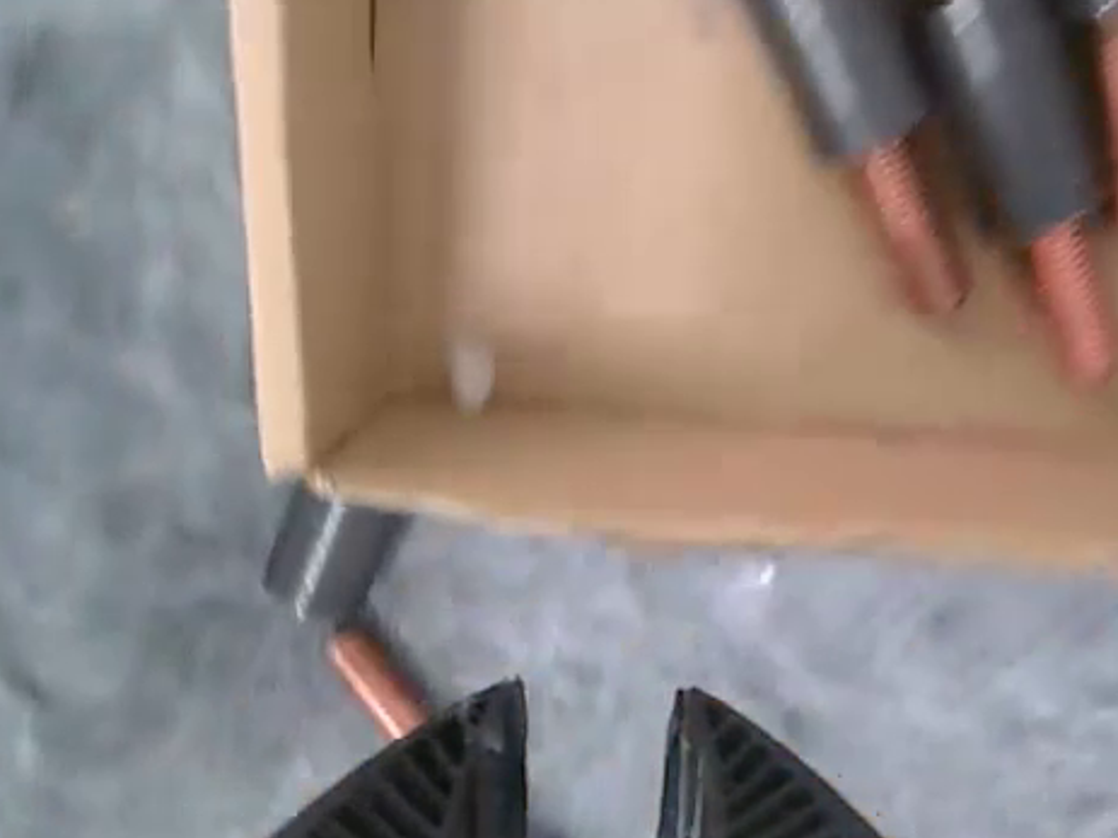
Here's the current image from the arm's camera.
**Question:** The copper bolt @ x=930, y=269: how long in inches? Reply in plain English.
**Answer:** Estimated 1.1 in.

**Question:** distance camera the cardboard box
Report lengths in inches. Reply in plain English.
**Answer:** I'd say 6.8 in.

**Question:** Tell me how far into the scene the copper bolt @ x=930, y=269 sits, measured from the camera. Report lengths in inches. Reply in plain English.
**Answer:** Looks like 6.5 in.

